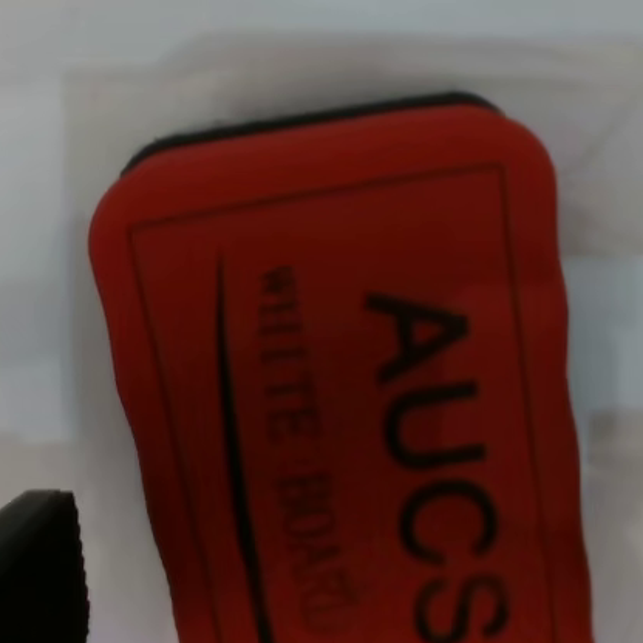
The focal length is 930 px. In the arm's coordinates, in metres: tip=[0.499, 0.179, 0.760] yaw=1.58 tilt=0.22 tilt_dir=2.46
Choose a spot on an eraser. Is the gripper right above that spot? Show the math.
Eraser: pixel (342, 390)
Going straight down, the gripper lands at: (391, 514)
Offset right in the image: about -0.008 m
Offset up in the image: about 0.020 m
Image right, in the arm's axes = (cos(yaw), sin(yaw)) = (cos(1.58), sin(1.58)) = (-0.009, 1.000)
Image up, in the arm's axes = (-sin(yaw), cos(yaw)) = (-1.000, -0.009)
Move = offset right * image right + offset up * image up = -0.008 * (-0.009, 1.000) + 0.020 * (-1.000, -0.009) = (-0.020, -0.008) m
New position = tip + move = (0.499, 0.179) + (-0.020, -0.008) = (0.479, 0.171) m
Length of the move = sqrt((-0.020)^2 + (-0.008)^2) = 0.022 m
Lined up (within 0.02 m)? 0.022 >= 0.02, so no
